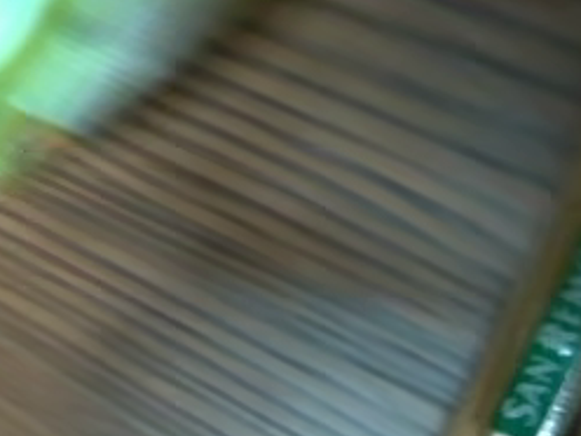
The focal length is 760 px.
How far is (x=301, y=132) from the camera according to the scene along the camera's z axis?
10.8 centimetres

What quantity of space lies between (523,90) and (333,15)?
25mm

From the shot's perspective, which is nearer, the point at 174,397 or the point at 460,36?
the point at 460,36

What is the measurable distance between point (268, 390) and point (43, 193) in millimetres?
50

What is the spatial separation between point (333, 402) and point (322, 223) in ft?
0.09

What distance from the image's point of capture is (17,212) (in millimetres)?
127

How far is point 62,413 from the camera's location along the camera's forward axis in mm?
134

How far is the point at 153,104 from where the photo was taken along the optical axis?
0.375 feet

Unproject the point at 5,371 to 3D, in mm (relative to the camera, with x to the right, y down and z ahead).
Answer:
(-54, 29, 136)

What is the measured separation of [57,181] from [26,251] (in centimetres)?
1.5

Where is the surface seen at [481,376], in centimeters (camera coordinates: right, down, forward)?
(2.4, 2.1, 10.3)

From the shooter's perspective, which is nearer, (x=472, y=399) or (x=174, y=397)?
(x=472, y=399)

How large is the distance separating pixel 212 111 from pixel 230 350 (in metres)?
0.04

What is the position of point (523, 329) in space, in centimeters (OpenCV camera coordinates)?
(2.7, 1.4, 9.6)

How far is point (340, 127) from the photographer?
0.11 m

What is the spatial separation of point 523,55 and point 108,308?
0.07 metres

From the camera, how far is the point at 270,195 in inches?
4.39

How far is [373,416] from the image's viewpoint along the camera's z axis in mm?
113

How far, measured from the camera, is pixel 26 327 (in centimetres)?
13.2

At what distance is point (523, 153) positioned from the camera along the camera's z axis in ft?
0.33
